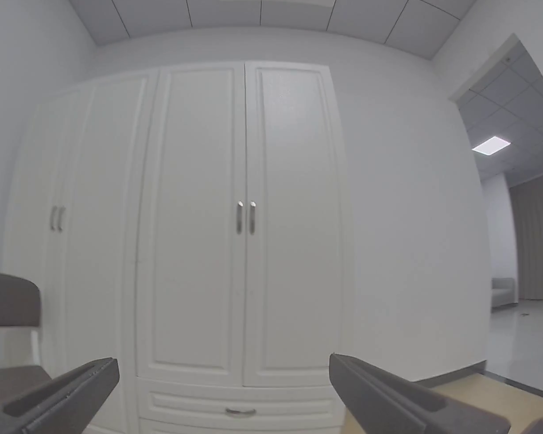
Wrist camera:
Range to point (96, 143)? 0.797 m.
Which one is less deep in the scene, point (402, 131) or point (228, 353)? Point (228, 353).
Tell me the distance from the viewpoint to point (372, 167). 1.579 m.
Compare the depth of point (219, 311) and point (405, 117). Which is farther? Point (405, 117).
